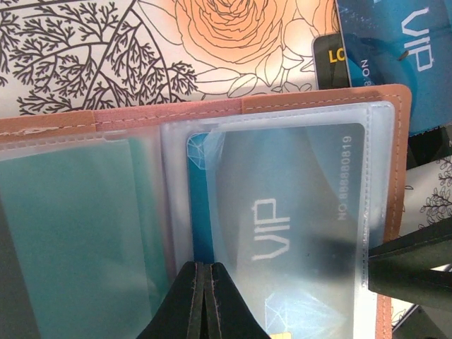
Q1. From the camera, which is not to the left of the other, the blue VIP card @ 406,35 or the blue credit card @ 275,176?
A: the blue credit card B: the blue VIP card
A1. B

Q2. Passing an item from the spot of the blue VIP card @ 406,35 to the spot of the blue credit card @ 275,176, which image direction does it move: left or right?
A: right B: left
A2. B

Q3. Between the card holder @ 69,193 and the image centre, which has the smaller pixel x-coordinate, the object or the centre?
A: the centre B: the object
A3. B

